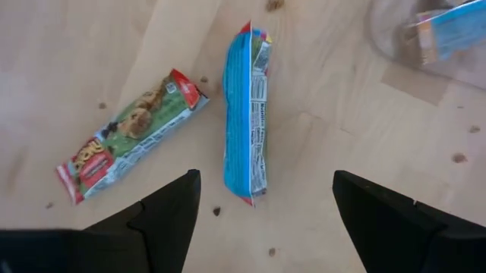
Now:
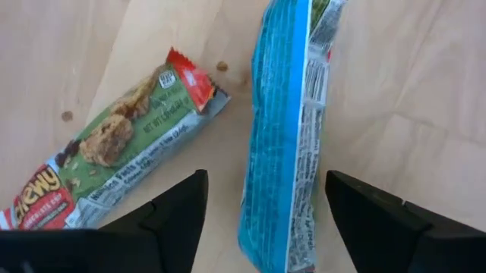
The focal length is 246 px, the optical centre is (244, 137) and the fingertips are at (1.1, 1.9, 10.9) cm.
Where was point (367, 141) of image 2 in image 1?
[288, 127]
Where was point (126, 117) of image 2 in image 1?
[147, 109]
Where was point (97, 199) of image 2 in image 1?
[127, 158]
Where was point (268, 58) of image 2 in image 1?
[230, 79]
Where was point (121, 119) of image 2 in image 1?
[144, 111]
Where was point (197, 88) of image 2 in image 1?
[189, 95]
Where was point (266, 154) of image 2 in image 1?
[234, 130]
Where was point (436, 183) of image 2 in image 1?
[322, 152]
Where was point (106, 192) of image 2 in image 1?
[132, 154]
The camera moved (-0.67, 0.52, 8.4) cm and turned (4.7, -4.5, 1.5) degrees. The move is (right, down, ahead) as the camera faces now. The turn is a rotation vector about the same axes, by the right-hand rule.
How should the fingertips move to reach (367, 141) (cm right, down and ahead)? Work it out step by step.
In image 1: (288, 127)
Lens distortion: small
With the camera's turn undone = (288, 127) rotated by (-4.7, 4.5, -1.5) degrees = (308, 146)
Shift in x = 308 - 367 = -59 px
Pixels from centre = 308 - 244 = 64 px
Depth = (focal length * move right - pixels from centre * move ahead) / shift = (246 * (-0.67) - 64 * 8.4) / (-59) = (-164.82 - 537.6) / (-59) = -702.42 / (-59) = 11.9 cm
Right of the camera = (x - centre x) * depth / focal length = (367 - 244) * 11.9 / 246 = 6.0 cm
Down from the camera = (y - centre y) * depth / focal length = (141 - 137) * 11.9 / 246 = 0.2 cm
From the fingertips = (right, down, depth) - fingertips = (6.0, 0.2, 11.9) - (1.1, 1.9, 10.9) = (4.9, -1.7, 1.0) cm
Would closing now pinch that exact spot? no
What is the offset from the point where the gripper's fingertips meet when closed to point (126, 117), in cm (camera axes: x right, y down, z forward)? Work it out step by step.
In image 1: (147, 109)
Lens distortion: small
With the camera's turn undone = (147, 109) rotated by (-4.7, 4.5, -1.5) degrees = (169, 132)
Shift in x = 169 - 126 = 43 px
Pixels from centre = 169 - 244 = -75 px
Depth = (focal length * move right - pixels from centre * move ahead) / shift = (246 * (-0.67) - (-75) * 8.4) / 43 = (-164.82 - (-630)) / 43 = 465.18 / 43 = 10.8 cm
Right of the camera = (x - centre x) * depth / focal length = (126 - 244) * 10.8 / 246 = -5.2 cm
Down from the camera = (y - centre y) * depth / focal length = (117 - 137) * 10.8 / 246 = -0.9 cm
From the fingertips = (right, down, depth) - fingertips = (-5.2, -0.9, 10.8) - (1.1, 1.9, 10.9) = (-6.3, -2.8, -0.1) cm
Would closing now pinch that exact spot? no
